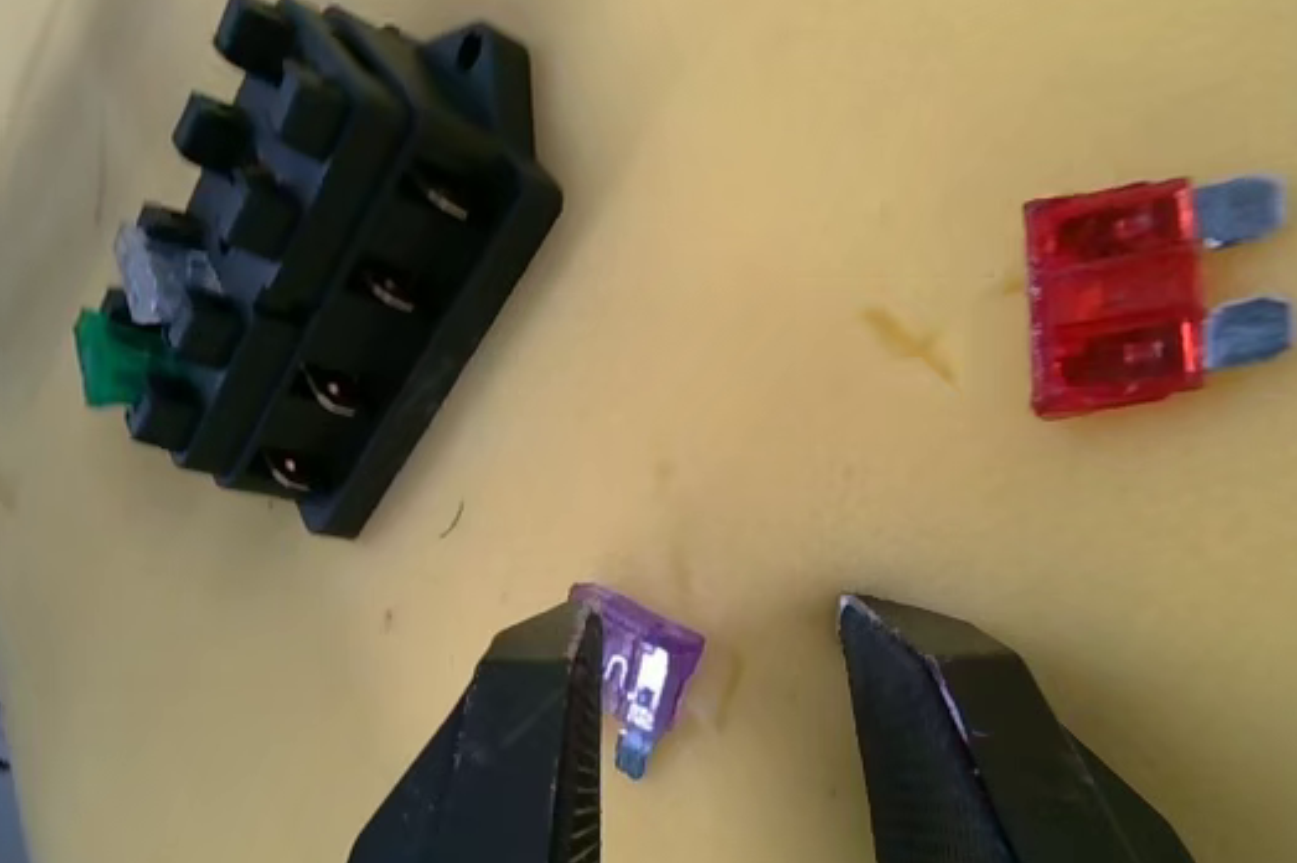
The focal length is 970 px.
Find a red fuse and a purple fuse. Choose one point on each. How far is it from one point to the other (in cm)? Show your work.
Red fuse: at (1114, 256), depth: about 7.8 cm
Purple fuse: at (650, 653), depth: about 10.6 cm
Difference in the image plane: about 5.2 cm
Depth difference = 10.6 - 7.8 = 2.8 cm
Distance = sqrt(difference in the image plane^2 + depth difference^2) = sqrt(5.2^2 + 2.8^2) = 5.9 cm
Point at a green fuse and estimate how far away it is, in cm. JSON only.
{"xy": [117, 355], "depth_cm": 13.8}
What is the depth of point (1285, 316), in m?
0.071
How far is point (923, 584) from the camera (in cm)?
9.0
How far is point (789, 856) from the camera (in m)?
0.095
